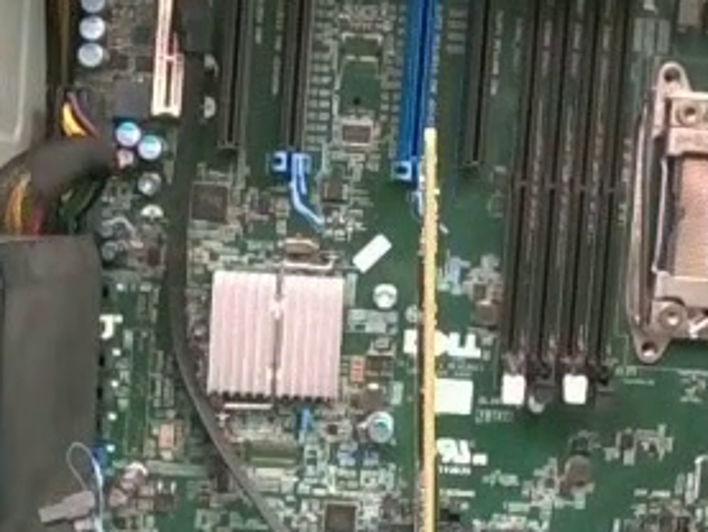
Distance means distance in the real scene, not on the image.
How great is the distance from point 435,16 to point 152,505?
0.193m

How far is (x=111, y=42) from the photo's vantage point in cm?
33.8

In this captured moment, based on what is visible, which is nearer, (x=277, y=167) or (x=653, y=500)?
(x=277, y=167)

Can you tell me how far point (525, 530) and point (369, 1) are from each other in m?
0.191

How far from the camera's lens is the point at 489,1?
33.8cm

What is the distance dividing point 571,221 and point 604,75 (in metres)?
0.051

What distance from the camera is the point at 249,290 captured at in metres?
0.338

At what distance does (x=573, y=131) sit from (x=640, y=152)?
0.94 inches

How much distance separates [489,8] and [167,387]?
0.169m

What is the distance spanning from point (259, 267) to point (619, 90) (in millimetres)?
137

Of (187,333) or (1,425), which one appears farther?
(187,333)

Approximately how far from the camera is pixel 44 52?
1.092 feet

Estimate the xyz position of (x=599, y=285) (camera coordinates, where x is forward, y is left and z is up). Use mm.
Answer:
(344, -84, -7)

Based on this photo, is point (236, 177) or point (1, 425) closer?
point (1, 425)

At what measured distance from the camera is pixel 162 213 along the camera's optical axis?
13.49 inches

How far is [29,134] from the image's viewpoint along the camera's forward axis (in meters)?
0.319

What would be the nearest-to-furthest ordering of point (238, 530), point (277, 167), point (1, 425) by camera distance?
point (1, 425) < point (277, 167) < point (238, 530)

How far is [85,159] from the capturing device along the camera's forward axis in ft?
0.918

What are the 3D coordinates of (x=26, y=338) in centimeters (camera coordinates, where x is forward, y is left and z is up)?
(24.6, 7.9, -1.8)

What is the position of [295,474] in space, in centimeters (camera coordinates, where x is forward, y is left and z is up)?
(34.9, 2.0, -7.2)

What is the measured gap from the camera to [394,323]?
0.347 meters

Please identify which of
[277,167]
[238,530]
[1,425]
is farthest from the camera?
[238,530]

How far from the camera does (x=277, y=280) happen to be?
1.113ft
